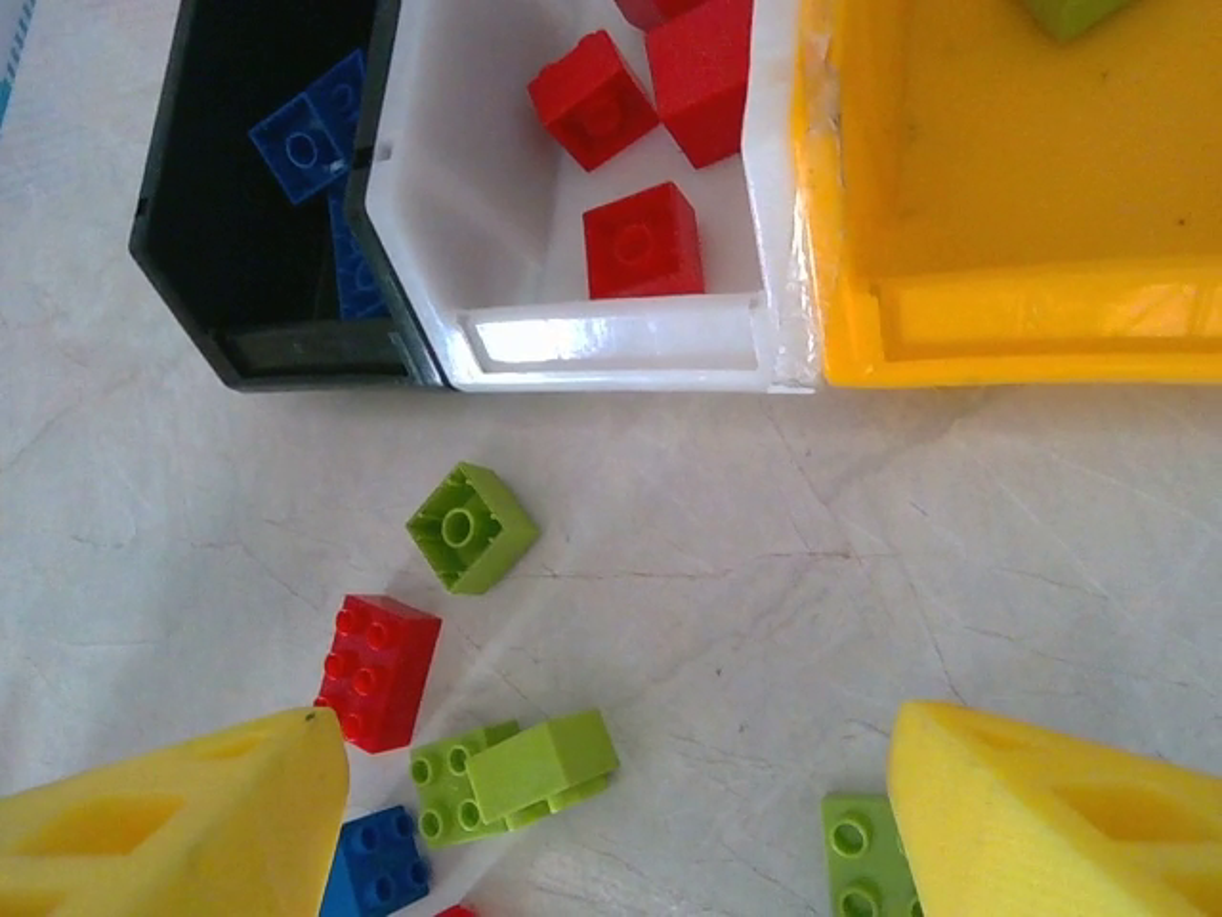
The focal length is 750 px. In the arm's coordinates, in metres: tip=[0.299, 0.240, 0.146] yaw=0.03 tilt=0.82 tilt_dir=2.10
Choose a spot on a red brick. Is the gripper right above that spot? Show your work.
Red brick: pixel (377, 669)
Where the gripper would land: (830, 687)
Offset right in the image ≈ -0.148 m
Offset up in the image ≈ 0.004 m
Image right, in the arm's axes = (cos(yaw), sin(yaw)) = (cos(0.03), sin(0.03)) = (1.000, 0.030)
Image up, in the arm's axes = (-sin(yaw), cos(yaw)) = (-0.030, 1.000)
Move = offset right · image right + offset up · image up = -0.148 · (1.000, 0.030) + 0.004 · (-0.030, 1.000) = (-0.148, 0.000) m
Goal = tip + move = (0.299, 0.240) + (-0.148, 0.000) = (0.151, 0.240) m
Distance to move = √((-0.148)² + 0.000²) = 0.148 m
Lined up (within 0.02 m)? 0.148 ≥ 0.02, so no
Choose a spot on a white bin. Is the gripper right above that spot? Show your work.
White bin: pixel (611, 341)
Where the gripper would land: (830, 687)
Offset right in the image ≈ -0.044 m
Offset up in the image ≈ 0.095 m
Image right, in the arm's axes = (cos(yaw), sin(yaw)) = (cos(0.03), sin(0.03)) = (1.000, 0.030)
Image up, in the arm's axes = (-sin(yaw), cos(yaw)) = (-0.030, 1.000)
Move = offset right · image right + offset up · image up = -0.044 · (1.000, 0.030) + 0.095 · (-0.030, 1.000) = (-0.047, 0.094) m
Goal = tip + move = (0.299, 0.240) + (-0.047, 0.094) = (0.252, 0.334) m
Distance to move = √((-0.047)² + 0.094²) = 0.105 m
Lined up (within 0.02 m)? 0.105 ≥ 0.02, so no
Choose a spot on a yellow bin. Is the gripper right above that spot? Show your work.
Yellow bin: pixel (993, 306)
Where the gripper would land: (830, 687)
Offset right in the image ≈ 0.051 m
Offset up in the image ≈ 0.082 m
Image right, in the arm's axes = (cos(yaw), sin(yaw)) = (cos(0.03), sin(0.03)) = (1.000, 0.030)
Image up, in the arm's axes = (-sin(yaw), cos(yaw)) = (-0.030, 1.000)
Move = offset right · image right + offset up · image up = 0.051 · (1.000, 0.030) + 0.082 · (-0.030, 1.000) = (0.049, 0.084) m
Goal = tip + move = (0.299, 0.240) + (0.049, 0.084) = (0.348, 0.324) m
Distance to move = √(0.049² + 0.084²) = 0.097 m
Lined up (within 0.02 m)? 0.097 ≥ 0.02, so no
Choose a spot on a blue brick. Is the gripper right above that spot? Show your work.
Blue brick: pixel (377, 864)
Where the gripper would land: (830, 687)
Offset right in the image ≈ -0.146 m
Offset up in the image ≈ -0.058 m
Image right, in the arm's axes = (cos(yaw), sin(yaw)) = (cos(0.03), sin(0.03)) = (1.000, 0.030)
Image up, in the arm's axes = (-sin(yaw), cos(yaw)) = (-0.030, 1.000)
Move = offset right · image right + offset up · image up = -0.146 · (1.000, 0.030) + (-0.058) · (-0.030, 1.000) = (-0.144, -0.062) m
Goal = tip + move = (0.299, 0.240) + (-0.144, -0.062) = (0.155, 0.178) m
Distance to move = √((-0.144)² + (-0.062)²) = 0.157 m
Lined up (within 0.02 m)? 0.157 ≥ 0.02, so no
